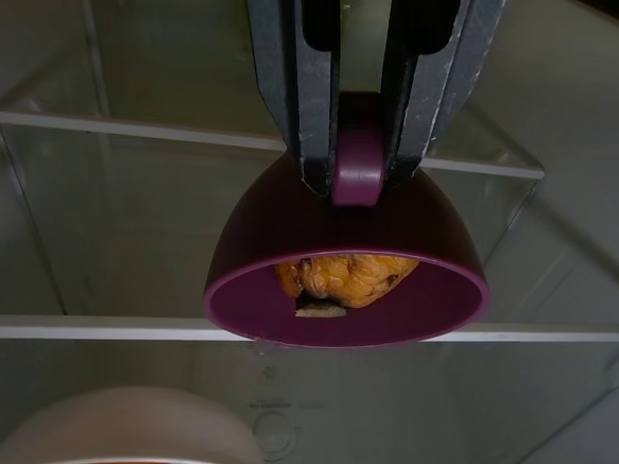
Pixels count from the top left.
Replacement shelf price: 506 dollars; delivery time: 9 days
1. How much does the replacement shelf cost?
506 dollars
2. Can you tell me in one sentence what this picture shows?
A dark gripper holds a purple bowl with some orange-brown food in it, in front of what looks like the inside of a fridge with glass shelves.
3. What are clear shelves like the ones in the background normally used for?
Holding food and drinks
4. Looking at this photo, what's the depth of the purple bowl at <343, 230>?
Approx. 108mm
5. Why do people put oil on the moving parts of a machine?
Oil reduces friction and wear, so the parts move smoothly and last longer.
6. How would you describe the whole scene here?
A dark, scuffed two-fingered gripper reaches in from the top and pinches a purple container with a lumpy orange-brown item inside. Behind it are clear shelves with pale edges, in a dim space that looks like a refrigerator. Part of a pale rounded object shows at the lower left.
